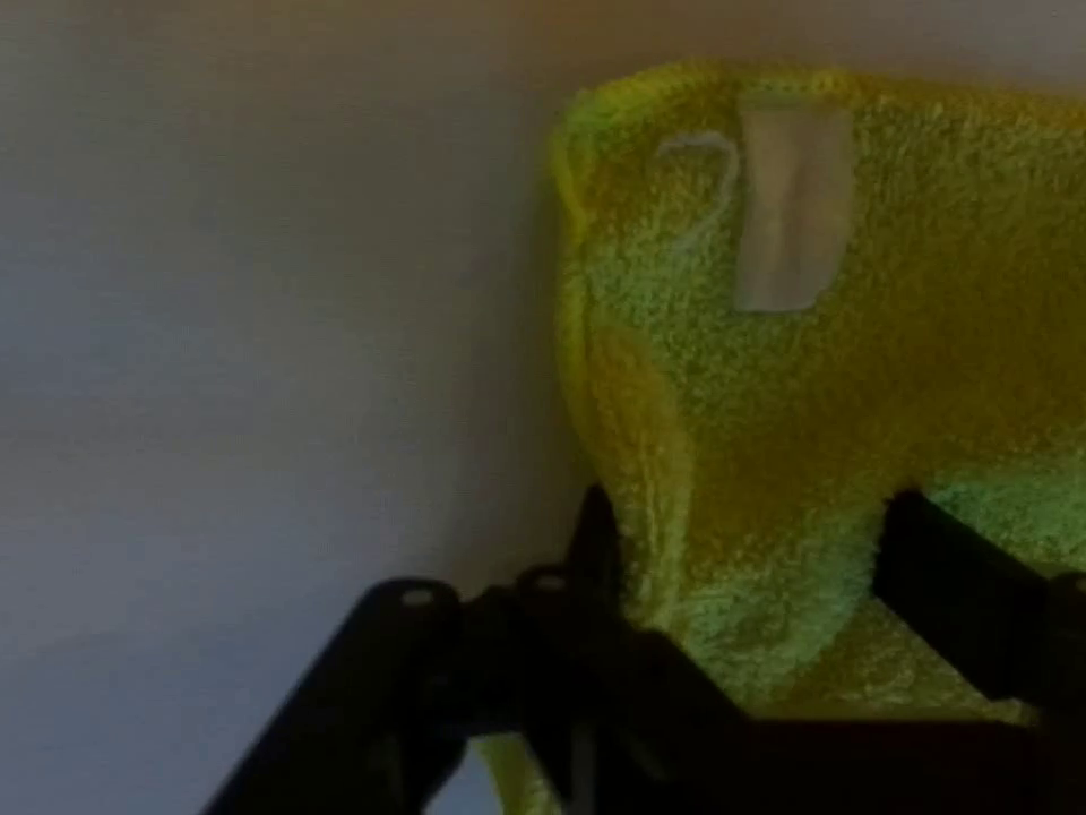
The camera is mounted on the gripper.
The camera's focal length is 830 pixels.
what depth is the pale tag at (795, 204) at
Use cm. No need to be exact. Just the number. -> 16
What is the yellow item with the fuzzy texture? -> It appears to be a cloth or towel.
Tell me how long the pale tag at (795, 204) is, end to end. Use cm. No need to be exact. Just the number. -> 4
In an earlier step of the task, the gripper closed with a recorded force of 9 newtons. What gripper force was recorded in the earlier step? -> The recorded gripper force was 9 newtons.
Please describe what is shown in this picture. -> A dark robotic gripper is positioned over a yellow fuzzy cloth with a pale tag, which lies on a plain greyish surface in dim light.
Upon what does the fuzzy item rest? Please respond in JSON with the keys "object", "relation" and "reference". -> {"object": "yellow cloth", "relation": "on", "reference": "plain greyish surface"}
